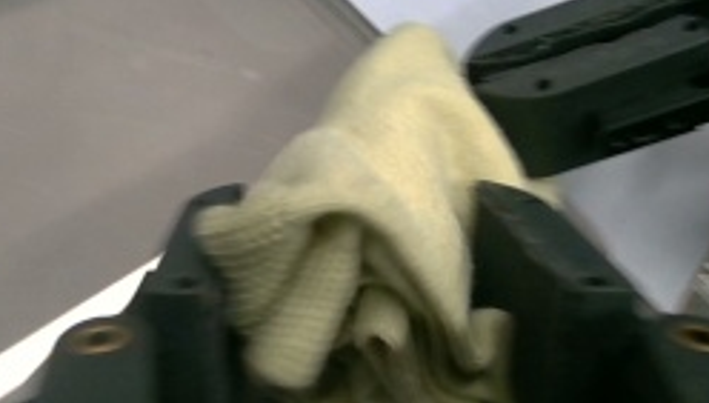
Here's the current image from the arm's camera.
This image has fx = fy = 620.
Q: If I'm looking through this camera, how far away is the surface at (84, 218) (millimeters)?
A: 109 mm
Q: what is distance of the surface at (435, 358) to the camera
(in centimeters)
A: 8.6 cm
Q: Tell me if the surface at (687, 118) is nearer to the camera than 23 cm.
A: yes
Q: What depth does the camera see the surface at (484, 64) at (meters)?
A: 0.109 m
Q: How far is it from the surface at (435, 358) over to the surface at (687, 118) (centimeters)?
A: 7.1 cm
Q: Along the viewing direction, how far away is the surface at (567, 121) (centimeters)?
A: 10.1 cm
